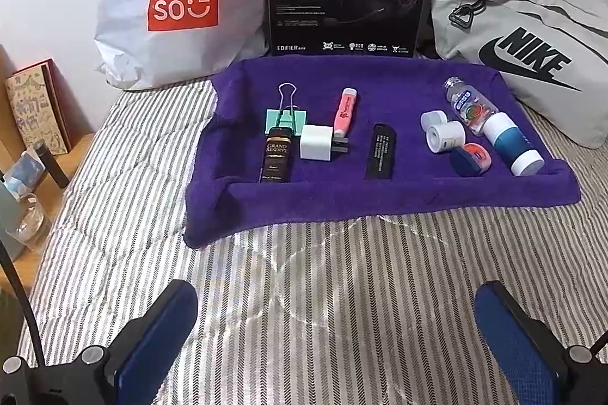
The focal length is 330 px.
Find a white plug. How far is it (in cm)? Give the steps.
Pixel: (317, 142)
Opposite edges: (322, 160), (325, 126)
Span in pixels = √((325 − 322)² + (160 − 126)²) = 34 px
Real span ≈ 3.1 cm
Distance from the camera = focal length × real span / span in pixels = 330 × 3.1 / 34 = 30.1 cm
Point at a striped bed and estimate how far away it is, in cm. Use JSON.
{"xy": [341, 299], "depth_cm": 23.6}
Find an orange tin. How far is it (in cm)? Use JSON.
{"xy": [472, 158], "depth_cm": 30.4}
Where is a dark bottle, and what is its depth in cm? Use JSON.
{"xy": [277, 154], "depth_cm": 30.4}
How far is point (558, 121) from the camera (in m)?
0.371
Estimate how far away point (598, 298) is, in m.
0.230
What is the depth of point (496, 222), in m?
0.285
